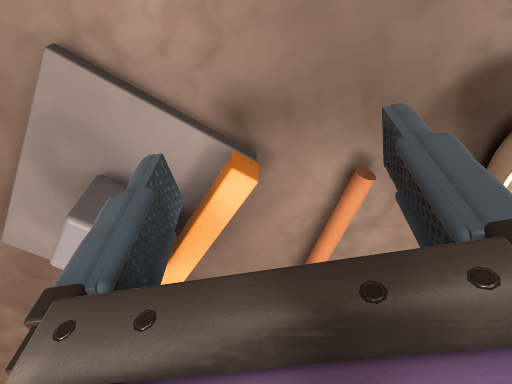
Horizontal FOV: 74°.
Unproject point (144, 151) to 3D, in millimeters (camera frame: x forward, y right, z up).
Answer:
(226, -74, 27)

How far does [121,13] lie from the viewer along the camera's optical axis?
0.188 m

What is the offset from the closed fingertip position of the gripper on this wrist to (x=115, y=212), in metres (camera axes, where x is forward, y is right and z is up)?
(-0.034, -0.057, -0.022)

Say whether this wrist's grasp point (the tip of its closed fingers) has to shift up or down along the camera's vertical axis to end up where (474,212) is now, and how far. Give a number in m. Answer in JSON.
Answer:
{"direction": "down", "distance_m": 0.020}

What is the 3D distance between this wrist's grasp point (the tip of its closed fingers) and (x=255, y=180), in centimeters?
5.9

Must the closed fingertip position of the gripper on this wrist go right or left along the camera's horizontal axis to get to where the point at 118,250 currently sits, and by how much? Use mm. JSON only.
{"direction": "left", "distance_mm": 50}

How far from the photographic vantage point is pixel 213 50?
19.9 cm

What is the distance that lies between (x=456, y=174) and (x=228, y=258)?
23.3 cm

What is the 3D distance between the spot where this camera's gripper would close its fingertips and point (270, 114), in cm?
7.7

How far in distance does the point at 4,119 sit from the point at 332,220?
0.240 metres

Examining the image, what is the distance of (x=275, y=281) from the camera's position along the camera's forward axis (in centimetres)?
6.6

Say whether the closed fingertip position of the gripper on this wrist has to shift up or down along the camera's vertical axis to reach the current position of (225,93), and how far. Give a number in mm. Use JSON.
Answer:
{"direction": "up", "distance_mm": 47}

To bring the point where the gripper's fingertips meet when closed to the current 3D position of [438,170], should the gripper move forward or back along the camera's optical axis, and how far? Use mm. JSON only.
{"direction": "back", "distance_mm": 56}

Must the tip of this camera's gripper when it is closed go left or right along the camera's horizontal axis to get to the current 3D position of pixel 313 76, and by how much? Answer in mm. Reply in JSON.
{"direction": "right", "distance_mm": 27}

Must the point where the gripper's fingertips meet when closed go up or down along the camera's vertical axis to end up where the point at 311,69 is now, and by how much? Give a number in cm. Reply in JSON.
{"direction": "up", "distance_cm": 5.8}

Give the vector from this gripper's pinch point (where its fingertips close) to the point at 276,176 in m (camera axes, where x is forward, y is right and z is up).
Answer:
(0.097, 0.007, -0.004)

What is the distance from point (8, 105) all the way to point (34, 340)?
212mm

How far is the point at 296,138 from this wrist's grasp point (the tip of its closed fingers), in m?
0.083

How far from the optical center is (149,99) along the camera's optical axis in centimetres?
21.0

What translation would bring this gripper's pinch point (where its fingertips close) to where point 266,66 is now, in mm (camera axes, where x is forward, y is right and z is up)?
(51, -1, 60)
